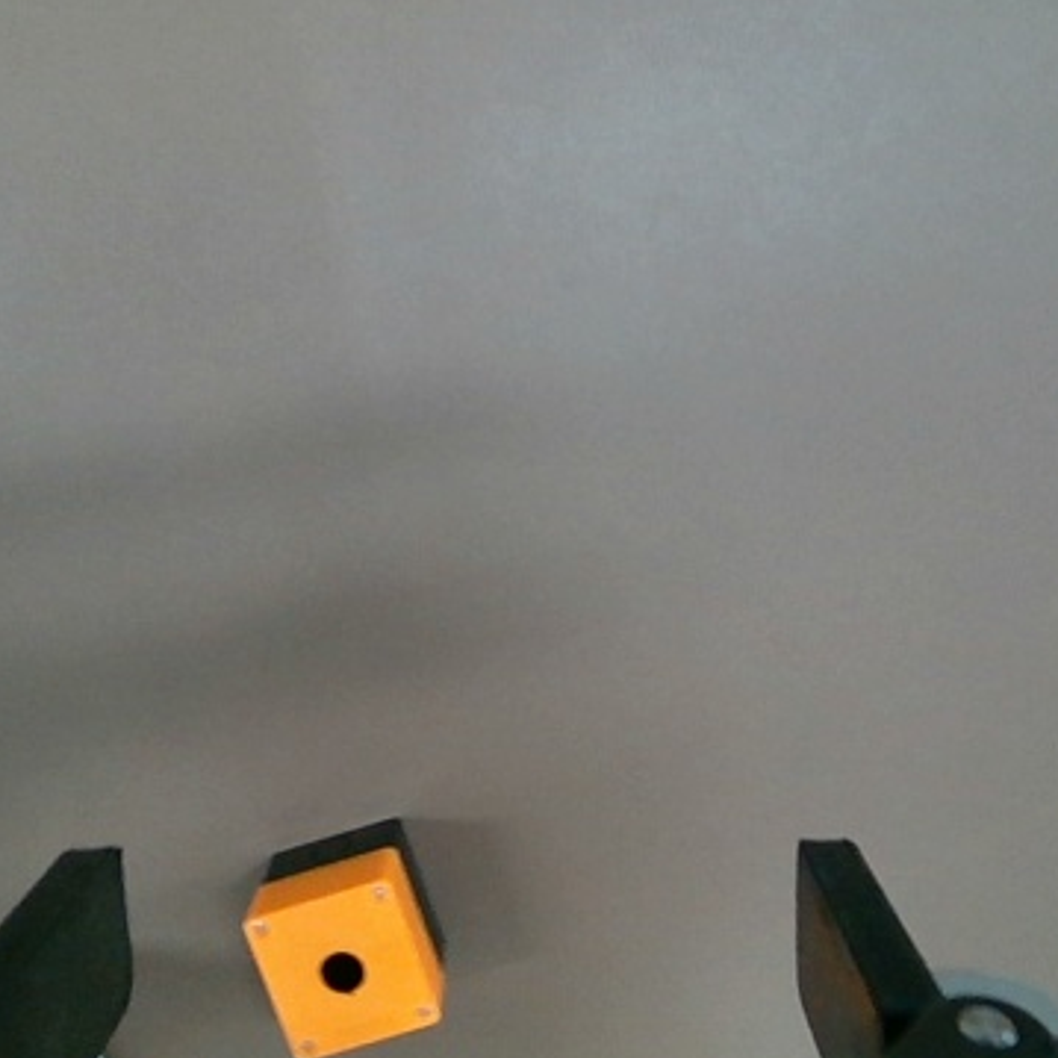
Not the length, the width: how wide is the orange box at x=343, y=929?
Close to 8.4 centimetres.
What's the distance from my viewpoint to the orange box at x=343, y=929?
The orange box at x=343, y=929 sits about 52.8 centimetres away.
